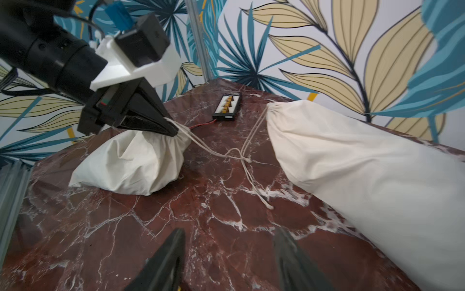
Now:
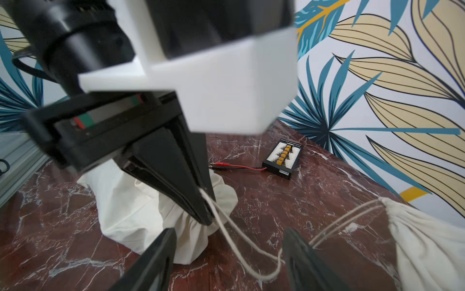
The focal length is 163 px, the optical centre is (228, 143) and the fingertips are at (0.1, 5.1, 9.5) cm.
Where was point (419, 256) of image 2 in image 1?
[274, 122]
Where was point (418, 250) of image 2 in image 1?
[274, 120]
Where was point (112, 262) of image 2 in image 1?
[125, 214]
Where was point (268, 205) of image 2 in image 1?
[221, 142]
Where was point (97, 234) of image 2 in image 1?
[105, 206]
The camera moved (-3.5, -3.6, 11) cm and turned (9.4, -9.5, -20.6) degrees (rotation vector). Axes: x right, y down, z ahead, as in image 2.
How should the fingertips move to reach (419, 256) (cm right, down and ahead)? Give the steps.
In image 1: (274, 122)
Lens distortion: small
Without the rotation = (274, 122) rotated by (-9.4, 9.5, 20.6) degrees = (304, 172)
Disparity in x = 304 - 419 = -115 px
Pixels from centre = 304 - 228 = 76 px
Depth = (focal length * move right - pixels from centre * move ahead) / disparity = (163 * (-3.5) - 76 * 11) / (-115) = (-570.5 - 836) / (-115) = -1406.5 / (-115) = 12.2 cm
Right of the camera ≈ 14.3 cm
Down from the camera ≈ 7.9 cm
From the fingertips = (right, down, depth) - fingertips = (14.3, 7.9, 12.2) - (0.1, 5.1, 9.5) = (14.2, 2.8, 2.7) cm
Between the fingers? no
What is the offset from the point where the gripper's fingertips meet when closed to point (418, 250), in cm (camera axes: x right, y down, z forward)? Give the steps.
In image 1: (274, 120)
Lens distortion: small
Without the rotation = (274, 120) rotated by (-9.4, 9.5, 20.6) degrees = (305, 170)
Disparity in x = 305 - 418 = -113 px
Pixels from centre = 305 - 228 = 77 px
Depth = (focal length * move right - pixels from centre * move ahead) / disparity = (163 * (-3.5) - 77 * 11) / (-113) = (-570.5 - 847) / (-113) = -1417.5 / (-113) = 12.5 cm
Right of the camera ≈ 14.6 cm
Down from the camera ≈ 7.6 cm
From the fingertips = (right, down, depth) - fingertips = (14.6, 7.6, 12.5) - (0.1, 5.1, 9.5) = (14.5, 2.5, 3.0) cm
Between the fingers? no
